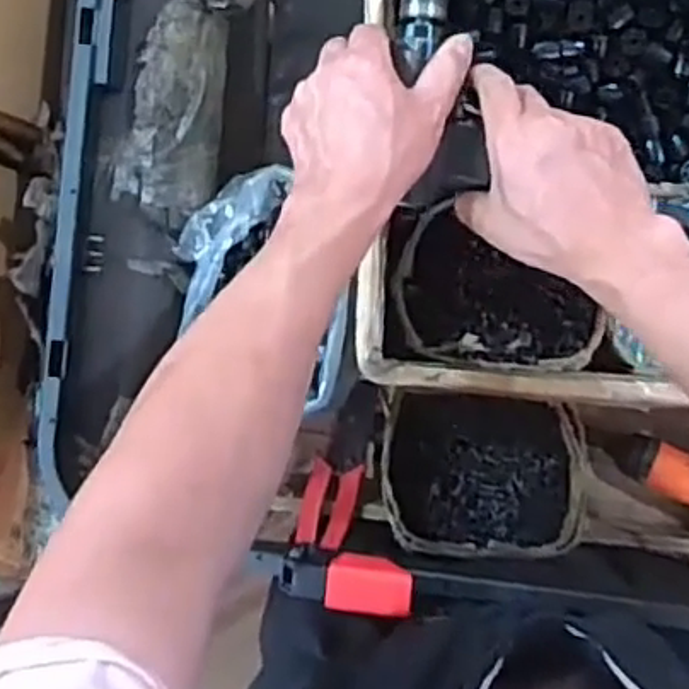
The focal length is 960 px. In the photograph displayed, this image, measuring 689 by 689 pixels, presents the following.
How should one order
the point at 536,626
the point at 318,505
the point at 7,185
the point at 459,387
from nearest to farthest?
1. the point at 536,626
2. the point at 459,387
3. the point at 7,185
4. the point at 318,505

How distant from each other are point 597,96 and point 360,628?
0.461 meters

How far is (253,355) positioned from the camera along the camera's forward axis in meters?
0.523

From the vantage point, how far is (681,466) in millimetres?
836

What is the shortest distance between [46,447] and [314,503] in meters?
0.276

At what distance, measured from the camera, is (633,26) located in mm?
764

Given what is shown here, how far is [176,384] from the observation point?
19.81 inches

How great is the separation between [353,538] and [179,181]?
0.356 meters

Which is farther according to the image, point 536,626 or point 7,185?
point 7,185

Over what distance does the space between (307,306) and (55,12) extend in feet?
1.180

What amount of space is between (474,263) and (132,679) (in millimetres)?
487

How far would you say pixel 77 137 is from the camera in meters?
0.656

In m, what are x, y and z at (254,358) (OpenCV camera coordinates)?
(-0.049, 0.007, 0.522)

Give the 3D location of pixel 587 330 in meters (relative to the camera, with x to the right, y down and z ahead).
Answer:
(0.189, -0.013, 0.759)

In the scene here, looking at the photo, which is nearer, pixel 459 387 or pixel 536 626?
pixel 536 626

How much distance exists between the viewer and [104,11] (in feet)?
2.146

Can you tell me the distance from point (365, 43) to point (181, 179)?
0.185 m

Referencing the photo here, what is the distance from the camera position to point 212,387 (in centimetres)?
50.6

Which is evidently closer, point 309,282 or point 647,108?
point 309,282

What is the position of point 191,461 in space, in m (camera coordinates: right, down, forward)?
(-0.076, 0.057, 0.485)

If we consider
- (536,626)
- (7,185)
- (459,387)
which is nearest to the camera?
(536,626)

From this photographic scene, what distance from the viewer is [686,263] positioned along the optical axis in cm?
54.7

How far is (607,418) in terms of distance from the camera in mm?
911
